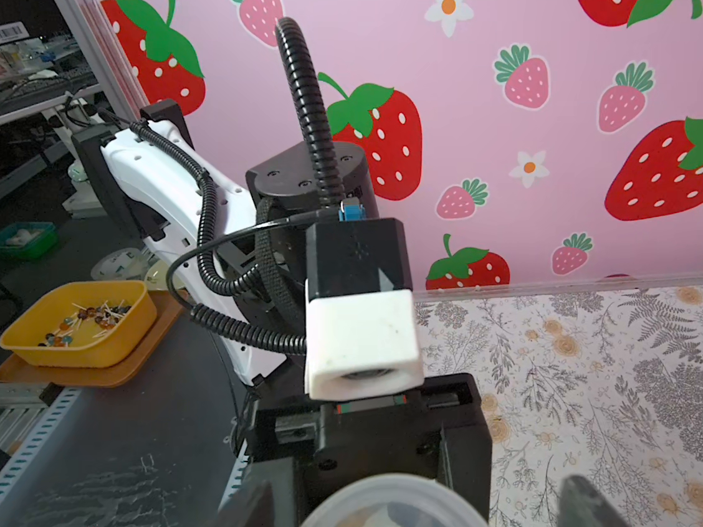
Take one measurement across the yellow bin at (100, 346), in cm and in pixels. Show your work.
True span ≈ 26.1 cm
Edge pixels: (9, 326), (153, 323)
Span in pixels = √((153 − 9)² + (326 − 323)²) = 144 px
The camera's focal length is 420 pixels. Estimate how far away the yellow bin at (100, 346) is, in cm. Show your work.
Distance from the camera = focal length × true span / span in pixels = 420 × 26.1 / 144 = 76.1 cm
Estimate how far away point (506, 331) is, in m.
0.711
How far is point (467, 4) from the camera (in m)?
0.555
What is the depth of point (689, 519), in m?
0.476
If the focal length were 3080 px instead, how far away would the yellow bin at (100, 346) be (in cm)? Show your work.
Distance from the camera = focal length × true span / span in pixels = 3080 × 26.1 / 144 = 558.2 cm
